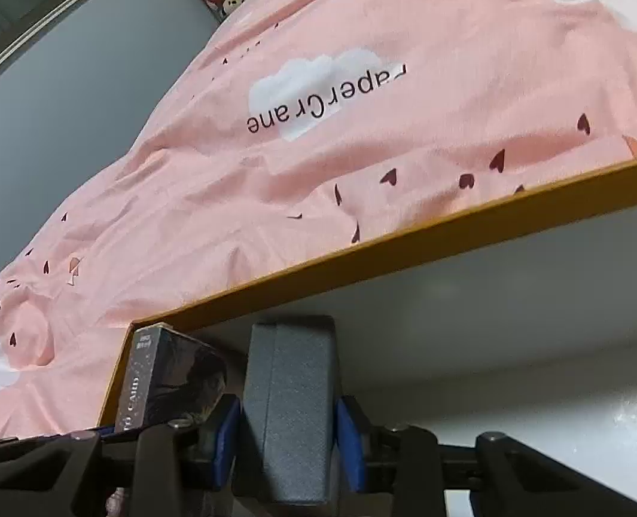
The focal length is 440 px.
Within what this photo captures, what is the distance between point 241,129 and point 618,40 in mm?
390

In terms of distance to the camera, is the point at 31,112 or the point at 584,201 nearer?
the point at 584,201

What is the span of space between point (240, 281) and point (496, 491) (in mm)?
229

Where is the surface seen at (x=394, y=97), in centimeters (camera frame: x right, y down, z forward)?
(6.6, -13.8, 36.3)

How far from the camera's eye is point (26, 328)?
0.416 meters

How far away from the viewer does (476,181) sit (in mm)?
236

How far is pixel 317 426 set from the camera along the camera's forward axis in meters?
0.125

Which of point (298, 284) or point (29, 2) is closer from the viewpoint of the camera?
point (298, 284)

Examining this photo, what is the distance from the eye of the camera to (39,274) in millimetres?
457

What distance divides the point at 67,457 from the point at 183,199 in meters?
0.338

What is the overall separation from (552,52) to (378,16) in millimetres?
193

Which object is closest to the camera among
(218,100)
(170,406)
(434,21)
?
(170,406)

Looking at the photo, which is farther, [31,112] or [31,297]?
[31,112]

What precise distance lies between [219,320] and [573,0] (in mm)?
453

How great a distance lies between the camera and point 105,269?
14.58 inches

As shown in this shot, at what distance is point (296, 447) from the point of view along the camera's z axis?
0.397ft

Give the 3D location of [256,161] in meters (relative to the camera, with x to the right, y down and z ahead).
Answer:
(-0.054, -0.088, 0.392)

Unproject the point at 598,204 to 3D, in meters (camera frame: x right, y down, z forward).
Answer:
(0.077, -0.017, 0.105)

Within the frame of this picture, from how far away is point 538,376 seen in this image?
7.33 inches

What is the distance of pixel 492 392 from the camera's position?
0.643 ft

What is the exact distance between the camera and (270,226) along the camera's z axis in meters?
0.304

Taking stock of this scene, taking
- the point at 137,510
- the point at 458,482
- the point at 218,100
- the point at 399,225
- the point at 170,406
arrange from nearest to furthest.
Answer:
the point at 137,510 < the point at 458,482 < the point at 170,406 < the point at 399,225 < the point at 218,100

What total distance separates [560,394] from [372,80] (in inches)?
13.37
